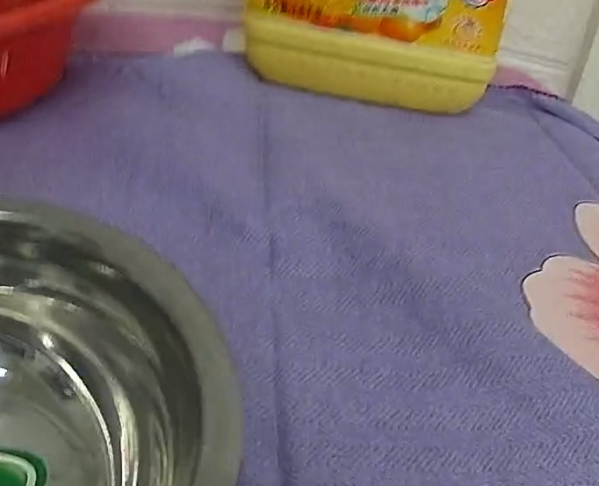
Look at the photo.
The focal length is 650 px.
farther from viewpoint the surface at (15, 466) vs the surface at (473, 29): the surface at (473, 29)
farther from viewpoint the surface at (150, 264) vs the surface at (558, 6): the surface at (558, 6)
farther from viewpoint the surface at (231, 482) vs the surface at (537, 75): the surface at (537, 75)
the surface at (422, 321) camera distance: 22.0 centimetres
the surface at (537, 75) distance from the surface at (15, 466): 45.7 centimetres
